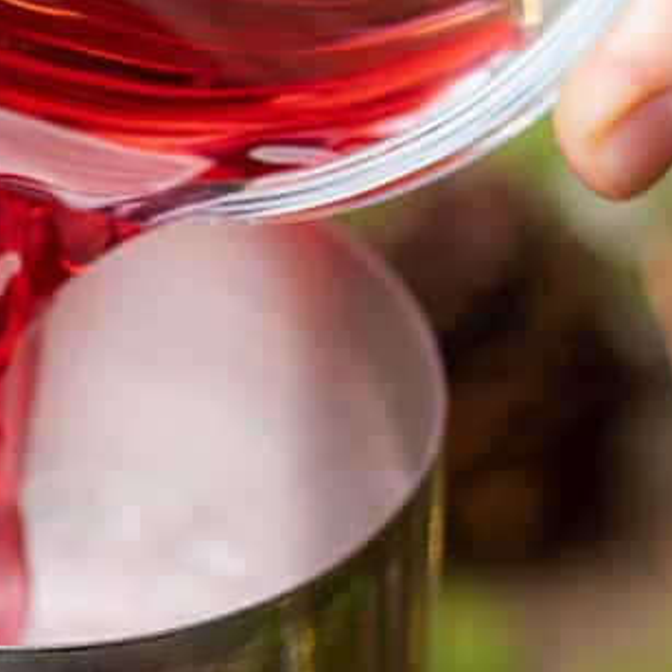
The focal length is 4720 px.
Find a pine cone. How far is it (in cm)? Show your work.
Position in the image: (517, 366)
Opposite edges: (482, 174), (552, 546)
Span in pixels = √((552 - 482)² + (546 - 174)²) = 379 px
Actual span ≈ 5.5 cm
Depth = focal length · actual span / span in pixels = 4720 · 5.5 / 379 = 68.5 cm
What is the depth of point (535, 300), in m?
0.69
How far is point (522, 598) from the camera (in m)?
0.68
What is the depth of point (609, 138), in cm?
45.9
